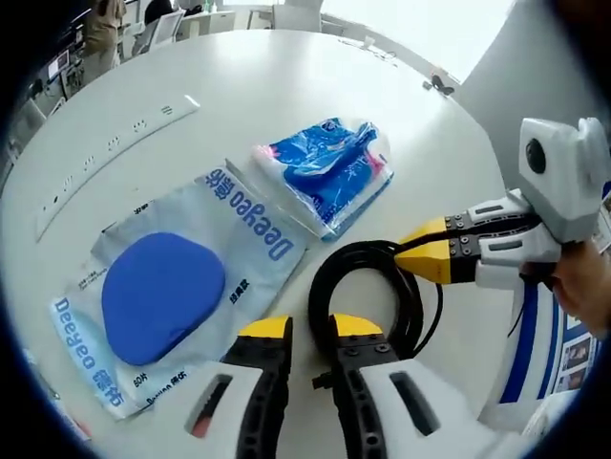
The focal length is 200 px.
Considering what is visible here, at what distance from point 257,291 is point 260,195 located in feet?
0.205

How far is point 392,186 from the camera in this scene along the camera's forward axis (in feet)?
0.705

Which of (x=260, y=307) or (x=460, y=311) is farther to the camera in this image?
(x=460, y=311)

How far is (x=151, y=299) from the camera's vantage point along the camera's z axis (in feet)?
0.301

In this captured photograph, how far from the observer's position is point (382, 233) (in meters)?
0.179

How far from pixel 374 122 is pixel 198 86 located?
28.7 cm

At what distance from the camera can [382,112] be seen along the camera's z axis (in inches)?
12.26

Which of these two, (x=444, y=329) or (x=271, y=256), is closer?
(x=271, y=256)

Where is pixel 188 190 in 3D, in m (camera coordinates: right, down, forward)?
(-0.094, -0.029, 0.133)

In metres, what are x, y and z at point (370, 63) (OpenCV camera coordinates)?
(0.229, -0.626, 0.552)

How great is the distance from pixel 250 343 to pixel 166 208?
0.369 ft

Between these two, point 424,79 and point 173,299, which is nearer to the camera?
point 173,299

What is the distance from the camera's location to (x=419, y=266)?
0.411 feet

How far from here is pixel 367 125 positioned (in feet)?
0.612

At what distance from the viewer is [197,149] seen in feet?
0.539

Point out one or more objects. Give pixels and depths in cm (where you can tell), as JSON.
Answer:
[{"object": "white desk", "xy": [287, 86], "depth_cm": 26.4}, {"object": "coiled black cable", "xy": [367, 276]}]

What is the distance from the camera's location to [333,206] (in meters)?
0.169

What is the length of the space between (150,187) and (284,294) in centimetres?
14.8
